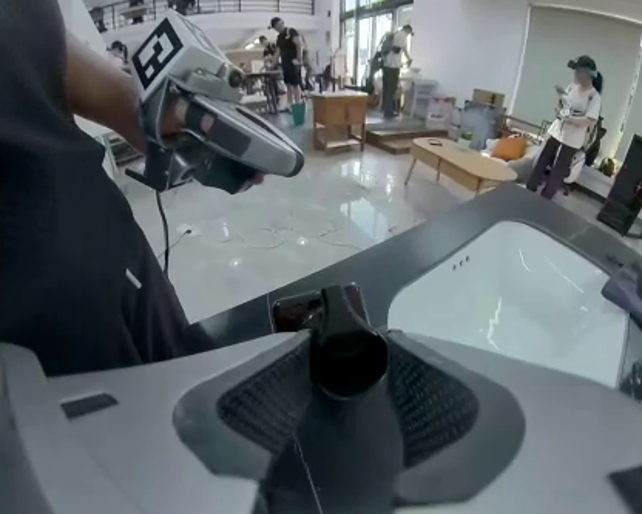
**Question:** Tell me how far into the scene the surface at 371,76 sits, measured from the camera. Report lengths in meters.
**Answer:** 3.20 m

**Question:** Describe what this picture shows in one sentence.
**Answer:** A wide-angle view over a grey and black gripper shows a dark counter with a white basin, a person in dark clothes holding a handheld device with a black-and-white marker, and several people in a bright room behind.

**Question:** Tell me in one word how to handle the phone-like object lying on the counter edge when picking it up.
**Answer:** Gently

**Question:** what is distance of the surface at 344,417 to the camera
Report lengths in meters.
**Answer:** 0.19 m

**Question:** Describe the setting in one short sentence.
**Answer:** It is a bright, spacious indoor room with a glossy pale floor and large windows.

